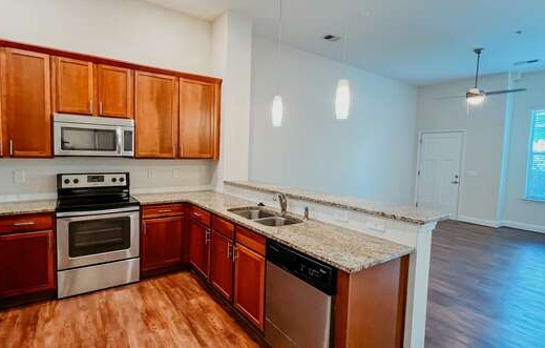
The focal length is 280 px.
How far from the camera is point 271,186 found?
133 inches

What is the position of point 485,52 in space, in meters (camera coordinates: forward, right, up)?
(5.23, 3.65, 2.11)

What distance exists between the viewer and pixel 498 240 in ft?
18.5

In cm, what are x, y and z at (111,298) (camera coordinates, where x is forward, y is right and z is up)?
(270, -162, -124)

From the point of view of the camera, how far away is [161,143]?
3.37 metres

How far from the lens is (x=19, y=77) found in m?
2.45

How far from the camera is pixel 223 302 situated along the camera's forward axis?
275 centimetres

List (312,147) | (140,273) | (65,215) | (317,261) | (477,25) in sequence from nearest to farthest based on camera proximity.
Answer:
(317,261) → (65,215) → (140,273) → (477,25) → (312,147)

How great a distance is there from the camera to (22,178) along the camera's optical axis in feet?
8.99

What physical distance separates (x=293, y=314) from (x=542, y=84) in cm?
743

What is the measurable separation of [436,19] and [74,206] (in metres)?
5.02

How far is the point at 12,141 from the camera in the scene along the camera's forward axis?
2.46 metres

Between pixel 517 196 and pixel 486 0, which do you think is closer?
pixel 486 0

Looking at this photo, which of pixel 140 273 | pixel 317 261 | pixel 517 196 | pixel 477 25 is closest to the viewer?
pixel 317 261

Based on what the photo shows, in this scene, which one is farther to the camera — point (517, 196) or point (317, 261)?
point (517, 196)

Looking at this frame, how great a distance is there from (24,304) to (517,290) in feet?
17.1

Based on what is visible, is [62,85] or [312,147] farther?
[312,147]

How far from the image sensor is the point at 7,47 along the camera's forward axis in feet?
7.80

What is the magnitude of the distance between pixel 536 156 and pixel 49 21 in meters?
8.70

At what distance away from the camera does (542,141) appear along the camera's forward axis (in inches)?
249

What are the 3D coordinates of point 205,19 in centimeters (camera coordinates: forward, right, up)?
(388, -97, 220)

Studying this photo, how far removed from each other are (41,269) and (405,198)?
781 centimetres

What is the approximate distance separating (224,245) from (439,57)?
17.7 ft
